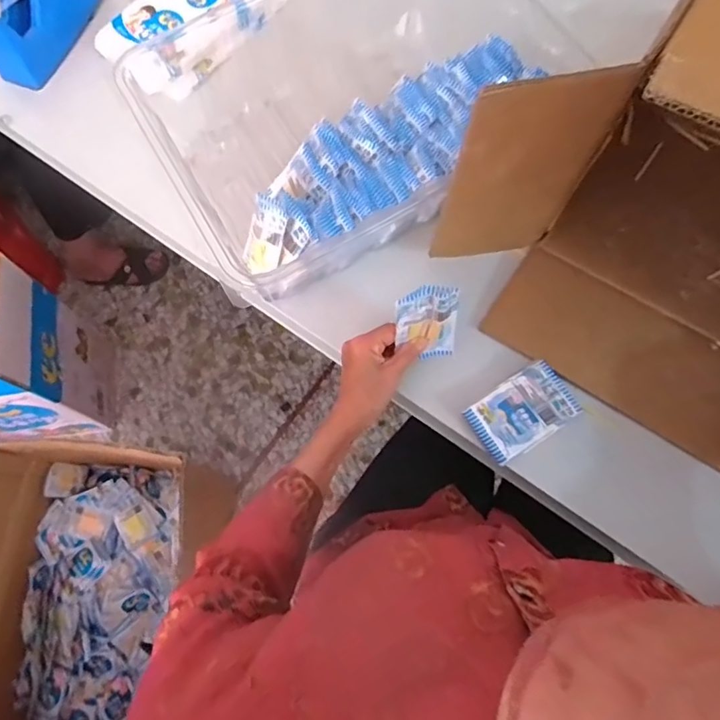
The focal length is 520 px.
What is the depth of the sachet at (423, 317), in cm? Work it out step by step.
Edge pixels: (426, 285), (426, 358)
Real span ≈ 7.5 cm
Apparent span = 358 - 285 = 73 px
Depth = focal length × real span / apparent span = 520 × 7.5 / 73 = 53.4 cm
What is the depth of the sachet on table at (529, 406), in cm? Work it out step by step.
Edge pixels: (480, 442), (564, 382)
Real span ≈ 11.0 cm
Apparent span = √((564 - 480)² + (442 - 382)²) = 103 px
Depth = focal length × real span / apparent span = 520 × 11.0 / 103 = 55.5 cm
